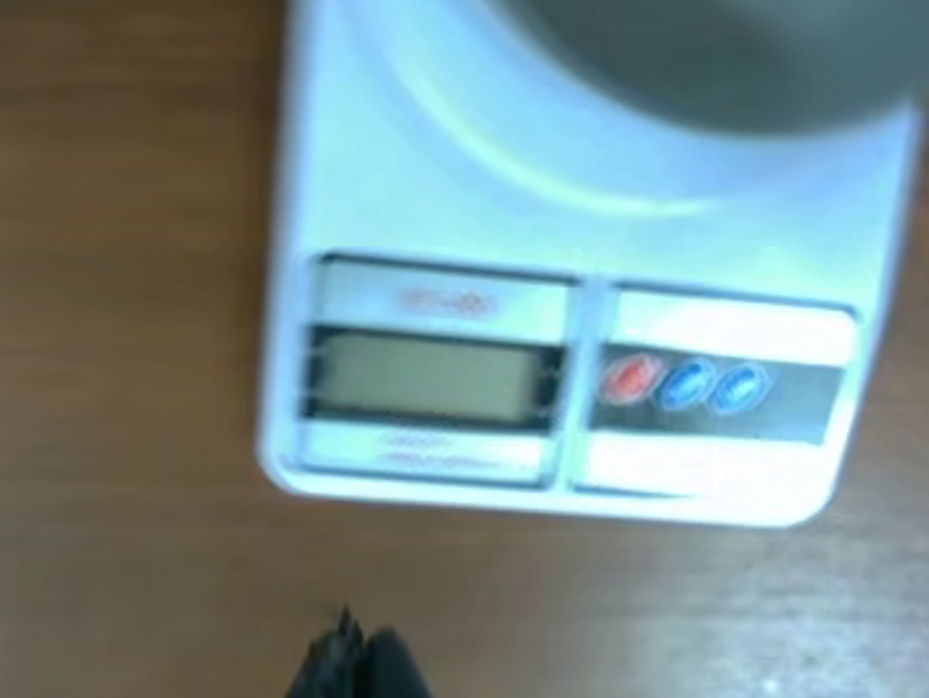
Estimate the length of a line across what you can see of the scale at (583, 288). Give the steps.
Real span ≈ 15.5 cm
Edges: (277, 200), (899, 249)
Span in pixels = √((899 - 277)² + (249 - 200)²) = 624 px
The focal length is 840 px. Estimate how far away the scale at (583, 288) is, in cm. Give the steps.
Depth = focal length × real span / span in pixels = 840 × 15.5 / 624 = 20.9 cm
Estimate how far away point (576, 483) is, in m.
0.218
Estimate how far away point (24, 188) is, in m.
0.209
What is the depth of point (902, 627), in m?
0.250
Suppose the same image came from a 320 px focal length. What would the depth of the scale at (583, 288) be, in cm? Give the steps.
Depth = focal length × real span / span in pixels = 320 × 15.5 / 624 = 7.9 cm
